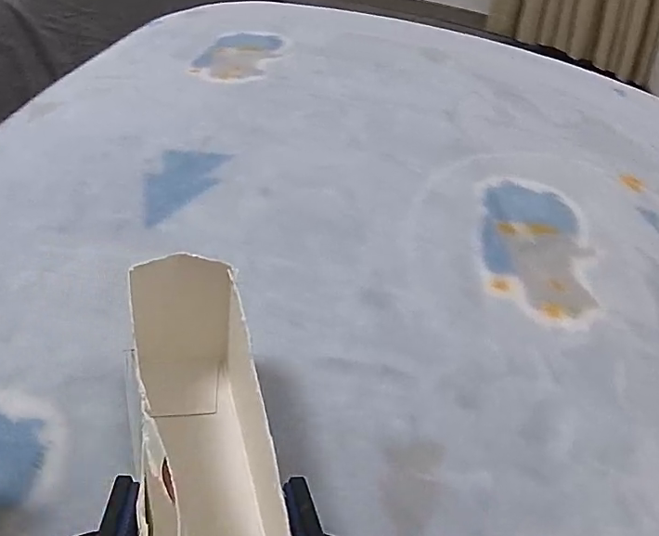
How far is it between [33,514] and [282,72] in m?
0.267

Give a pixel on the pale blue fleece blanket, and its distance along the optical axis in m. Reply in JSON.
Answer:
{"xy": [484, 382], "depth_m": 0.166}

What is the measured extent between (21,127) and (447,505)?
0.867 feet

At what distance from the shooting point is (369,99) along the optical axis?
0.971 ft

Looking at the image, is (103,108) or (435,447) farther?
(103,108)

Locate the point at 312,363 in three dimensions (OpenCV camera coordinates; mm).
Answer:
(-5, 28, 164)

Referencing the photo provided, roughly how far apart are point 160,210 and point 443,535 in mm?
153

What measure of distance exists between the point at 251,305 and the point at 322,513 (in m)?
0.072

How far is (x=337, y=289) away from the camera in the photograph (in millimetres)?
188

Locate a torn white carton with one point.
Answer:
(207, 438)

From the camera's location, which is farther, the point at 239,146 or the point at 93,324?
the point at 239,146

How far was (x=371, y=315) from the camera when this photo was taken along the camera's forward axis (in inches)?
7.11

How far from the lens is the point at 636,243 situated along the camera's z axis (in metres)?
0.231

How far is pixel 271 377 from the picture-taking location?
0.159m

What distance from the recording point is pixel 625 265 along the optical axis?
0.218 metres

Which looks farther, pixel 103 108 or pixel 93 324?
pixel 103 108

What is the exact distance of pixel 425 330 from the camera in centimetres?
17.8

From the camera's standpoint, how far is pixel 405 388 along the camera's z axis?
0.161 meters

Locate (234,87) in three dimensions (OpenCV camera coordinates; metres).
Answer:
(-0.047, -0.099, 0.297)
